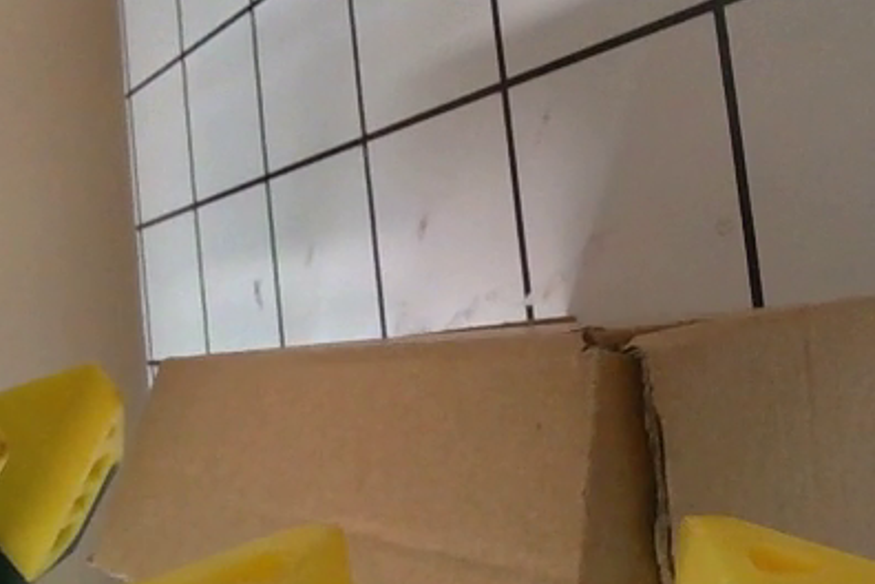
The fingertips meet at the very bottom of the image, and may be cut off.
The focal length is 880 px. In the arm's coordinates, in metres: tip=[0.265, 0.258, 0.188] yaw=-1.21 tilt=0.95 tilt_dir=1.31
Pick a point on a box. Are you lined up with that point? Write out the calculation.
Box: at (515, 525)
Going straight down, the gripper lands at: (659, 521)
Gap right in the image ≈ -0.014 m
Gap up in the image ≈ -0.001 m
Image right, in the arm's axes = (cos(yaw), sin(yaw)) = (cos(-1.21), sin(-1.21)) = (0.353, -0.936)
Image up, in the arm's axes = (-sin(yaw), cos(yaw)) = (0.936, 0.353)
Move = gap right × image right + gap up × image up = -0.014 × (0.353, -0.936) + (-0.001) × (0.936, 0.353) = (-0.006, 0.013) m
Target = tip + move = (0.265, 0.258) + (-0.006, 0.013) = (0.259, 0.271) m
Distance to move = √((-0.006)² + 0.013²) = 0.014 m
Lined up (within 0.02 m)? 0.014 < 0.02, so yes
